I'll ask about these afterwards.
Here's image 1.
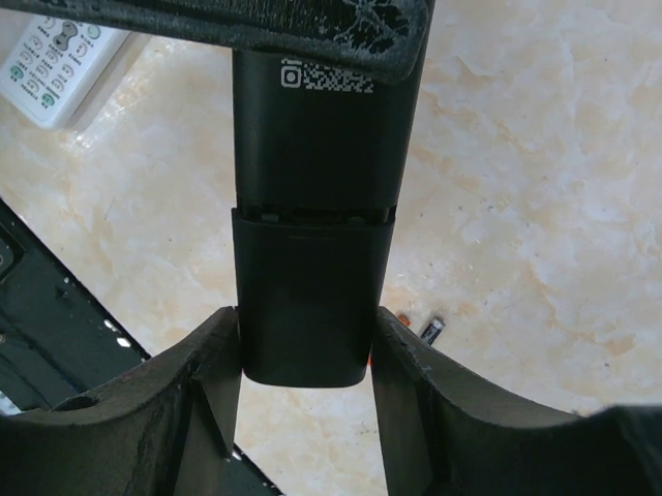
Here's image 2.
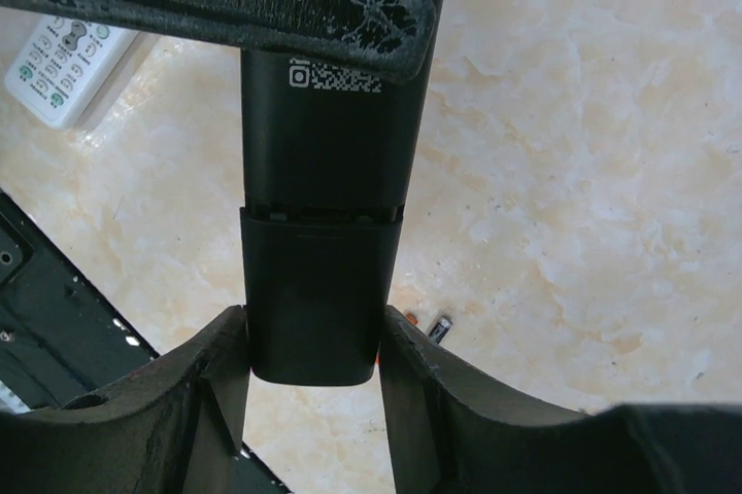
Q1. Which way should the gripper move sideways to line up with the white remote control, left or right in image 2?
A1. left

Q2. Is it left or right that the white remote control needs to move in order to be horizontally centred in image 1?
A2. right

